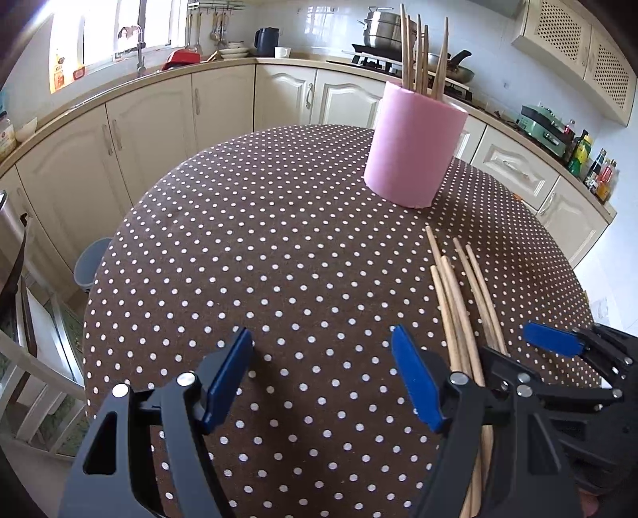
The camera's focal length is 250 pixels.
greater camera distance (the pink cylindrical holder at (414, 151), point (458, 220)) - Point (458, 220).
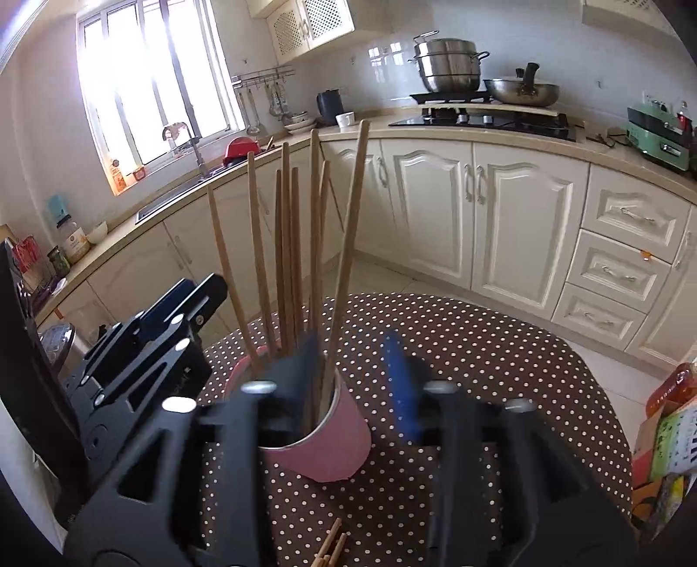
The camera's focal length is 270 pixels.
greater camera distance (point (219, 291), the dotted brown table at (479, 349)) - The dotted brown table at (479, 349).
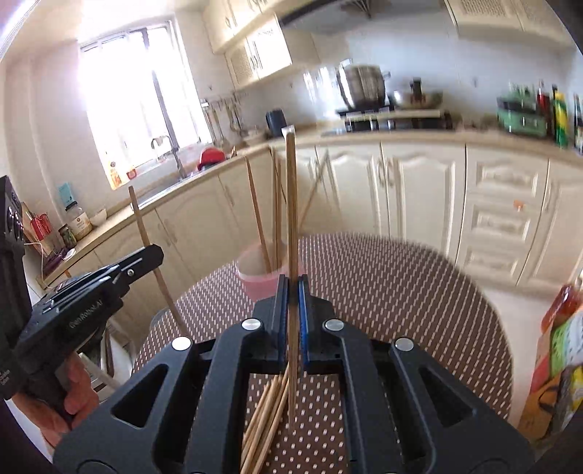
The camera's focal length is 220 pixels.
greater camera distance (the cup at (255, 281), point (477, 259)) - Point (477, 259).
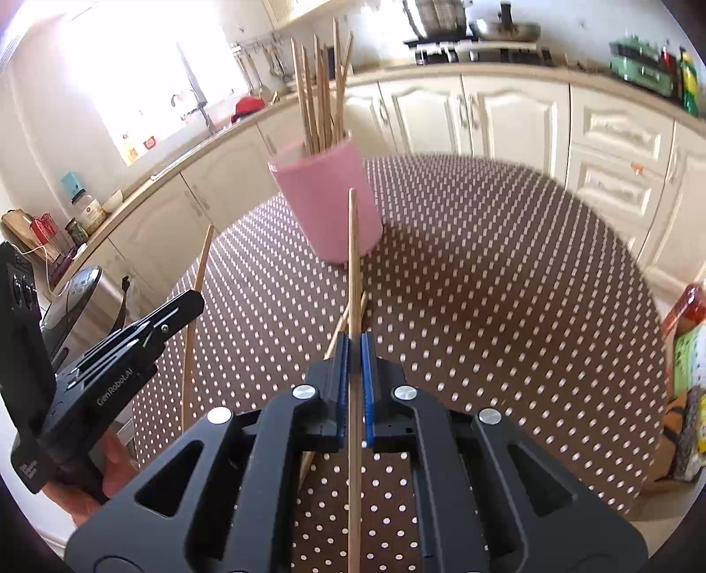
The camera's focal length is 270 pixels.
greater camera distance (point (315, 196), point (170, 222)) - Point (170, 222).
